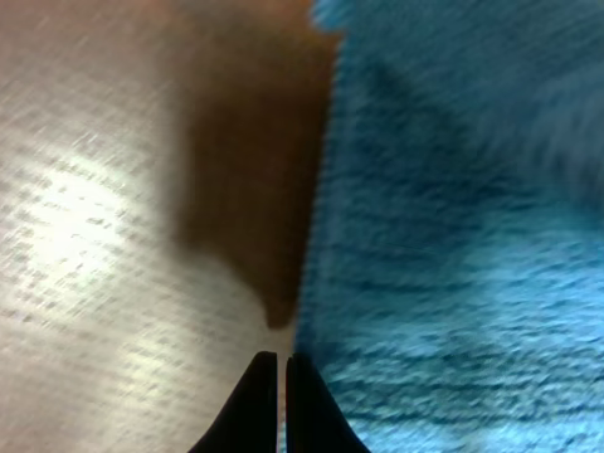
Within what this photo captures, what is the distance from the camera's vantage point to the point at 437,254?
103 millimetres

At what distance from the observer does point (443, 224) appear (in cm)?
10.0

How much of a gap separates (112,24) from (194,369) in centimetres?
8.4

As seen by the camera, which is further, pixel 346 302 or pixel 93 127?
pixel 346 302

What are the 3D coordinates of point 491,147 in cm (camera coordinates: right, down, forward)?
(4.3, -1.8, 9.5)

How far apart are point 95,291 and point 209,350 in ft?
0.107

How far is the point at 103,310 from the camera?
0.319 feet

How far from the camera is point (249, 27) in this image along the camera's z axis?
0.262 ft

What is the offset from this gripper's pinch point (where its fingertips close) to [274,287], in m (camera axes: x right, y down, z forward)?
(-0.001, -0.019, 0.008)

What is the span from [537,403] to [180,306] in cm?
10.9

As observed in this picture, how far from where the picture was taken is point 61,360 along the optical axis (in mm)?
100

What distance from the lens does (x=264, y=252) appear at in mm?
98

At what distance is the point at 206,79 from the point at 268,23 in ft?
0.054

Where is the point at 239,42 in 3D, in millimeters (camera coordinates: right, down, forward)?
(-12, -37, 81)

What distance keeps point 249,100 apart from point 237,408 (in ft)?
0.194

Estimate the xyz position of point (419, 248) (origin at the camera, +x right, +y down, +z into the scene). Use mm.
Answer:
(29, 5, 101)

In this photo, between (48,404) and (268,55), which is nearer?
(268,55)

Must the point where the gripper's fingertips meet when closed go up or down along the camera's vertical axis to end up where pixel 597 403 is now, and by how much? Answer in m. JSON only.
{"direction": "down", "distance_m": 0.021}

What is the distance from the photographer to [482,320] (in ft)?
0.365

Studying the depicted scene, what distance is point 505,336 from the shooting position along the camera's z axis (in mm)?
115

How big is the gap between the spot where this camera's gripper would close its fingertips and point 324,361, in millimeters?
18

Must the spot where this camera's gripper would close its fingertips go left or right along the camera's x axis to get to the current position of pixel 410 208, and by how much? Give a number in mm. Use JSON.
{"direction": "right", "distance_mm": 32}

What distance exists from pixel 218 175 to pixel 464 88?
2.21 inches

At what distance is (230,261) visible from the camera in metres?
0.098

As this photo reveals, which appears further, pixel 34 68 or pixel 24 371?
pixel 24 371
